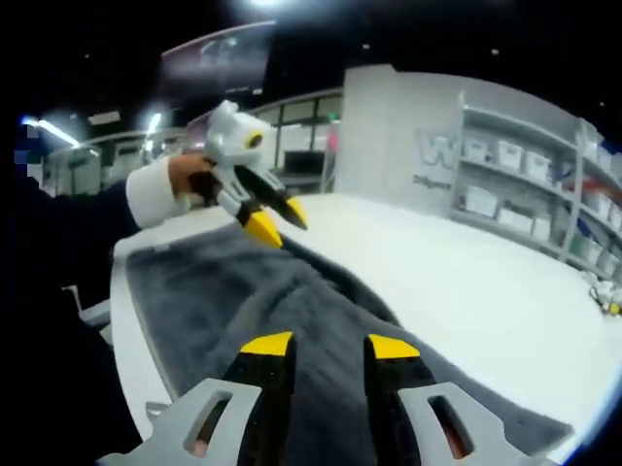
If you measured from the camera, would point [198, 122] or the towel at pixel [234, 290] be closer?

the towel at pixel [234, 290]

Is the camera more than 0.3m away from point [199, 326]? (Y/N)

N

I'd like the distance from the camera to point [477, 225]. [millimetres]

about 1971mm

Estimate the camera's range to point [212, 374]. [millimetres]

about 130mm

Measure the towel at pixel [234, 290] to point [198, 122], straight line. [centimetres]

about 77.4cm

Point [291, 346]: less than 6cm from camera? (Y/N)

N

